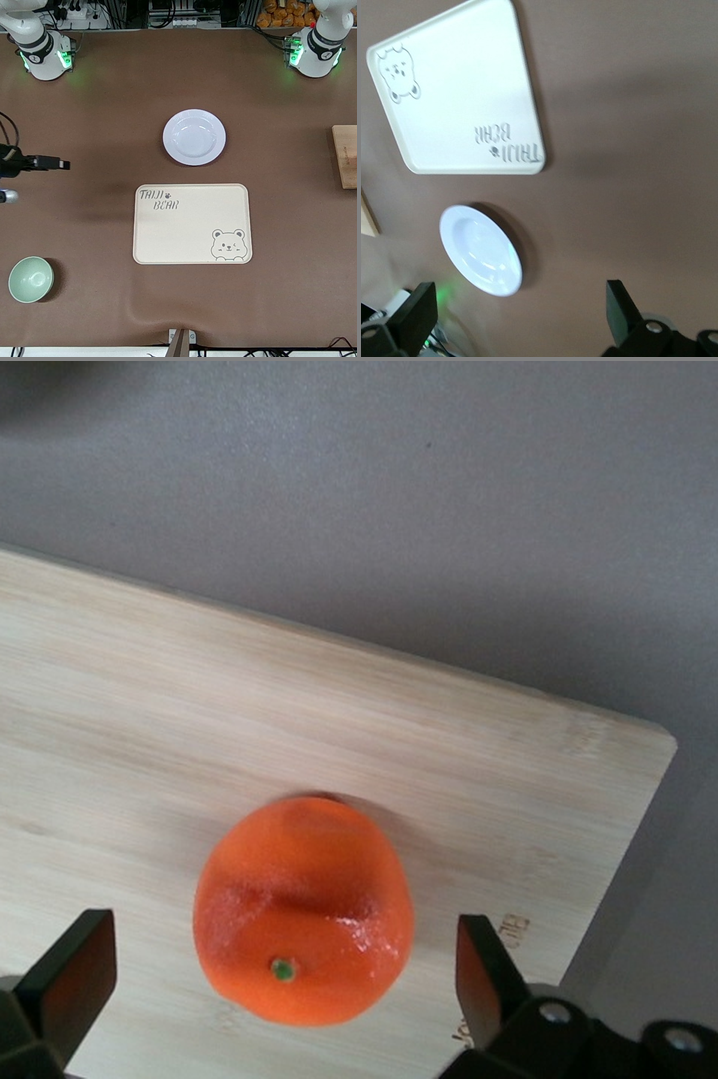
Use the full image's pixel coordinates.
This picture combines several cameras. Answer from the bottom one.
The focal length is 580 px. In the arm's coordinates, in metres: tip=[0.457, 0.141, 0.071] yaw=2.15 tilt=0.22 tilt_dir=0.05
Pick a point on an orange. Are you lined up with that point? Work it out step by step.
Orange: at (304, 910)
Spot straight below the gripper: (293, 922)
Gap right in the image ≈ 0.004 m
Gap up in the image ≈ 0.004 m
Image right, in the arm's axes = (cos(yaw), sin(yaw)) = (cos(2.15), sin(2.15)) = (-0.547, 0.837)
Image up, in the arm's axes = (-sin(yaw), cos(yaw)) = (-0.837, -0.547)
Move = gap right × image right + gap up × image up = 0.004 × (-0.547, 0.837) + 0.004 × (-0.837, -0.547) = (-0.006, 0.001) m
Target = tip + move = (0.457, 0.141) + (-0.006, 0.001) = (0.451, 0.142) m
Length of the move = √((-0.006)² + 0.001²) = 0.006 m
Lined up (within 0.02 m)? 0.006 < 0.02, so yes
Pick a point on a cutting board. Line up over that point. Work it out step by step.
Cutting board: at (214, 780)
Spot straight below the gripper: (293, 922)
Gap right in the image ≈ -0.037 m
Gap up in the image ≈ 0.025 m
Image right, in the arm's axes = (cos(yaw), sin(yaw)) = (cos(2.15), sin(2.15)) = (-0.547, 0.837)
Image up, in the arm's axes = (-sin(yaw), cos(yaw)) = (-0.837, -0.547)
Move = gap right × image right + gap up × image up = -0.037 × (-0.547, 0.837) + 0.025 × (-0.837, -0.547) = (-0.001, -0.045) m
Target = tip + move = (0.457, 0.141) + (-0.001, -0.045) = (0.456, 0.096) m
Length of the move = √((-0.001)² + (-0.045)²) = 0.045 m
Lined up already (within 0.02 m)? 0.045 ≥ 0.02, so no
